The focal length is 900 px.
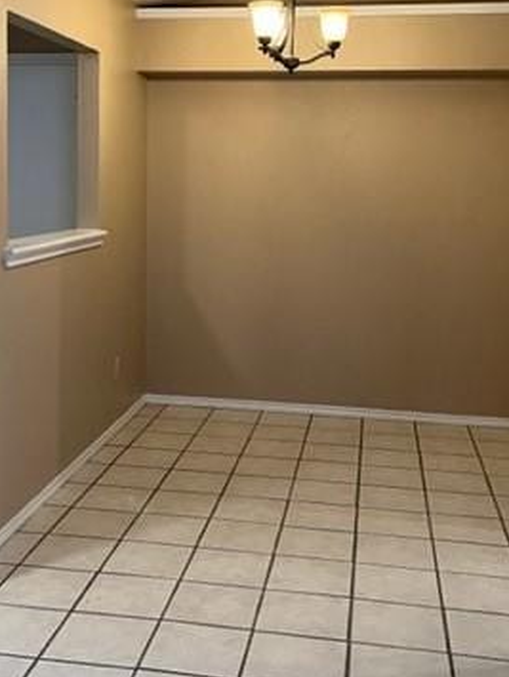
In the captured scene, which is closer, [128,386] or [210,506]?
[210,506]

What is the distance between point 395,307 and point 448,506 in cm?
152

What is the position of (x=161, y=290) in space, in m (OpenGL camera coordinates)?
(-0.56, 0.29, -5.38)

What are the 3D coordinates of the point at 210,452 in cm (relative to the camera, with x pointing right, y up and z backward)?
(-22, -57, -459)

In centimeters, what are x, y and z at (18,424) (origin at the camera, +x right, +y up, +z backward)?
(-93, -34, -352)

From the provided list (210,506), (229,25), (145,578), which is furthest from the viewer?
(229,25)

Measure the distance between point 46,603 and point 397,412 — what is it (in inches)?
112

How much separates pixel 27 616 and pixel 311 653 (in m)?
0.89

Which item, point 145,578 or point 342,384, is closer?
point 145,578

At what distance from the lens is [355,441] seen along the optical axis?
4.88 metres

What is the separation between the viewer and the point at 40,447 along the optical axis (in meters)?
3.77

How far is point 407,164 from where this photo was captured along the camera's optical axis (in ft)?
16.6

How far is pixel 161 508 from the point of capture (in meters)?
3.81

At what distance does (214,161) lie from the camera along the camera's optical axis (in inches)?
204

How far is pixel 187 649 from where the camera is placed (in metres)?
2.71

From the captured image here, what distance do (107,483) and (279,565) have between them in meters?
1.09

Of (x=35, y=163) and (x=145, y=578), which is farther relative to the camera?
(x=35, y=163)

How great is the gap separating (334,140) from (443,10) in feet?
3.00

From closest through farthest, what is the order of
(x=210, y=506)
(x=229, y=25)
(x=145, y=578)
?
(x=145, y=578)
(x=210, y=506)
(x=229, y=25)

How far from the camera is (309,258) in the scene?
523 cm

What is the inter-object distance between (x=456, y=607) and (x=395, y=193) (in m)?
2.65

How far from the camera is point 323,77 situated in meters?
4.99

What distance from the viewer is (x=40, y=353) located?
12.2 ft
